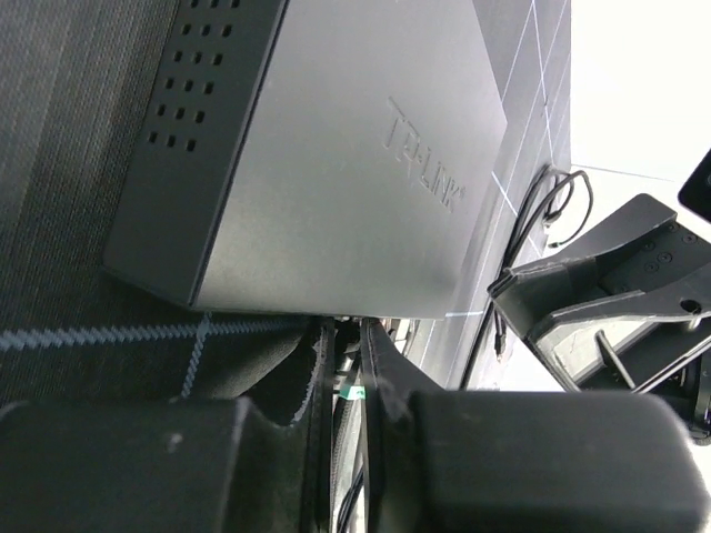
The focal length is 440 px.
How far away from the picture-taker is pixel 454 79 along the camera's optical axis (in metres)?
0.133

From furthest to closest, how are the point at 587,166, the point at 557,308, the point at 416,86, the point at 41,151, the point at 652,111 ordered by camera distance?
the point at 587,166 > the point at 652,111 > the point at 557,308 > the point at 416,86 > the point at 41,151

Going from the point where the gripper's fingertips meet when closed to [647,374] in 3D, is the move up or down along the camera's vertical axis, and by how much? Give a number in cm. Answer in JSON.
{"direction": "down", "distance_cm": 3.1}

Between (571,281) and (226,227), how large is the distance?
182mm

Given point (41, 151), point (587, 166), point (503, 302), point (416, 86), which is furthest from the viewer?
point (587, 166)

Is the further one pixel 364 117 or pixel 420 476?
pixel 364 117

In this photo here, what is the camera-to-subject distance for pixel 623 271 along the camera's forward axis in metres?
0.218

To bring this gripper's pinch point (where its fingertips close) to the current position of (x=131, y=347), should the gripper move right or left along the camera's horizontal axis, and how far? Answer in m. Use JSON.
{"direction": "left", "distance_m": 0.043}

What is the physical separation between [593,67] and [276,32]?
565 millimetres

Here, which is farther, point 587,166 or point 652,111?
point 587,166

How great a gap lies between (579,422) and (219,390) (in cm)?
10.3

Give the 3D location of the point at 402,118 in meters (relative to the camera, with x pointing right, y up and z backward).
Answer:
(0.012, 0.038, -0.110)

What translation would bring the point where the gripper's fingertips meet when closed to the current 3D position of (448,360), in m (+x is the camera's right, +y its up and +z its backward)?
(0.081, -0.059, -0.221)

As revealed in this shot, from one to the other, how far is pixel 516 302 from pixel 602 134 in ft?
2.119

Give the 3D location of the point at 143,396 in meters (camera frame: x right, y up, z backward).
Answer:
(-0.047, -0.028, -0.096)

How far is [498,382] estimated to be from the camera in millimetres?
814

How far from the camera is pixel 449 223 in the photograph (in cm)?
17.0

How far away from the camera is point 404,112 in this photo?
111 mm

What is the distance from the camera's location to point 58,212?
0.230 feet

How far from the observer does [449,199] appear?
161 mm

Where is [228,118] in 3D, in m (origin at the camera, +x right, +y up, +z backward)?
(-0.020, 0.024, -0.068)

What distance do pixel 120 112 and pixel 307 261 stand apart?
0.043 m

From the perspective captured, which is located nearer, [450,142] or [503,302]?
[450,142]

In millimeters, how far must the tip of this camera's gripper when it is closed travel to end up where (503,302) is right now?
77

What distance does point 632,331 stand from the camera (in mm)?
200

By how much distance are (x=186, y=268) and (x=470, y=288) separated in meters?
0.319

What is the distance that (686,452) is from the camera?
0.105 ft
